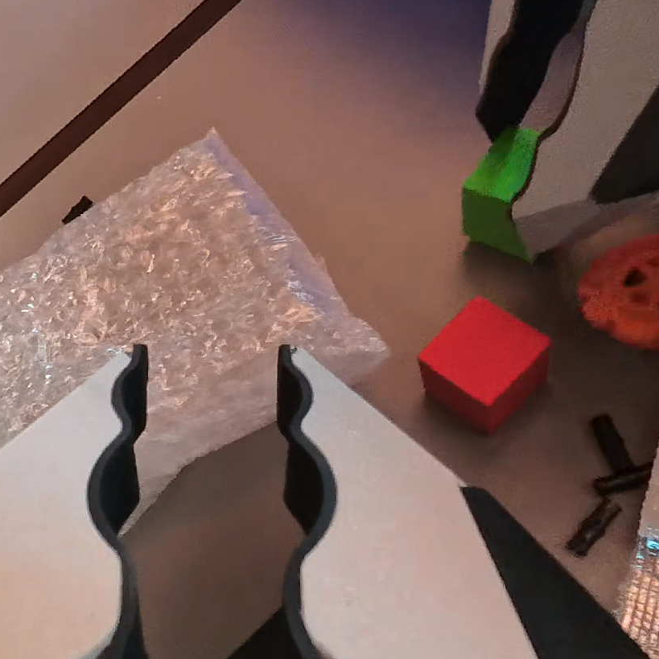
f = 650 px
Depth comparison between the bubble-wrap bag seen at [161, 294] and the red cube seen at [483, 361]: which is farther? The bubble-wrap bag is further.
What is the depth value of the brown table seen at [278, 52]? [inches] It's roughly 12.2in from the lens.
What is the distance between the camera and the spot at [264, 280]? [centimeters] Somewhere near 20.6cm.
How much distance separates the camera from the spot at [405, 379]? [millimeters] Somewhere near 217mm.
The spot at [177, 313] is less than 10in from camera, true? yes
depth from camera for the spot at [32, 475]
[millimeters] The depth is 87mm.
